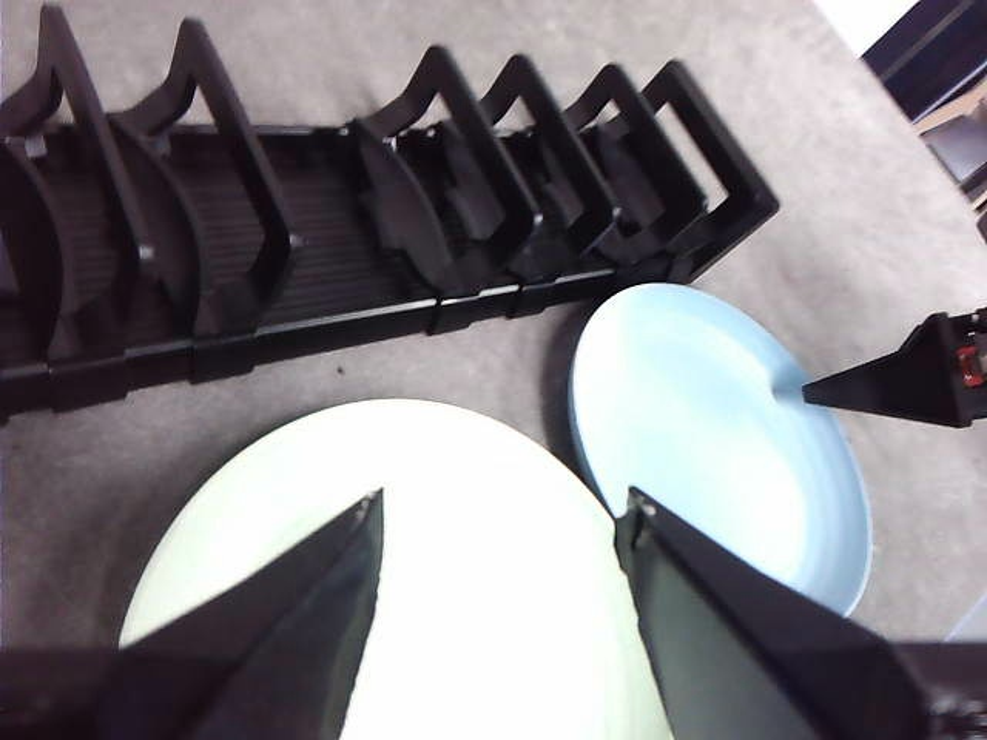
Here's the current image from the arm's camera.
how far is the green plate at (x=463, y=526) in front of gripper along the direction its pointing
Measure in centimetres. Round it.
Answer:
14 centimetres along the approach axis.
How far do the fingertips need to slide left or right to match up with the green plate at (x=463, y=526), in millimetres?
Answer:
Should be 18 millimetres to the left.
